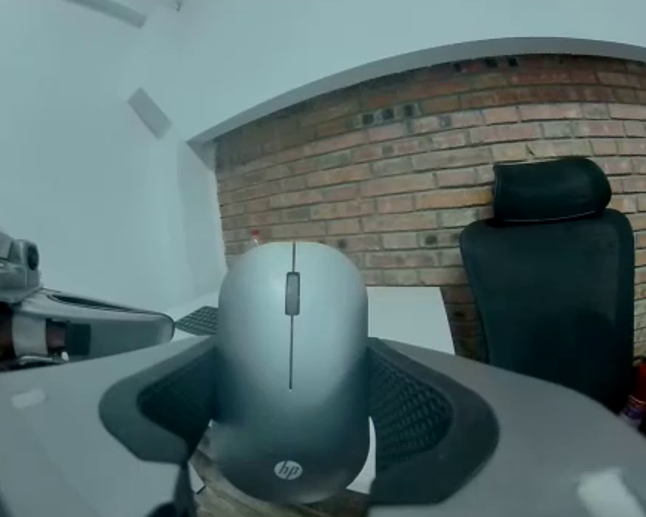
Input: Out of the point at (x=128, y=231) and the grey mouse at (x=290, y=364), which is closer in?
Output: the grey mouse at (x=290, y=364)
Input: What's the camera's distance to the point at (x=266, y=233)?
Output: approx. 88.7 cm
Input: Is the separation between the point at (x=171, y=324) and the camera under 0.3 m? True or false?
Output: true
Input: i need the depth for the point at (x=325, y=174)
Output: approx. 74.5 cm
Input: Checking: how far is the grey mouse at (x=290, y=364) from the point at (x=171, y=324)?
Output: approx. 11.4 cm
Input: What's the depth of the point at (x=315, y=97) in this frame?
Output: approx. 69.4 cm
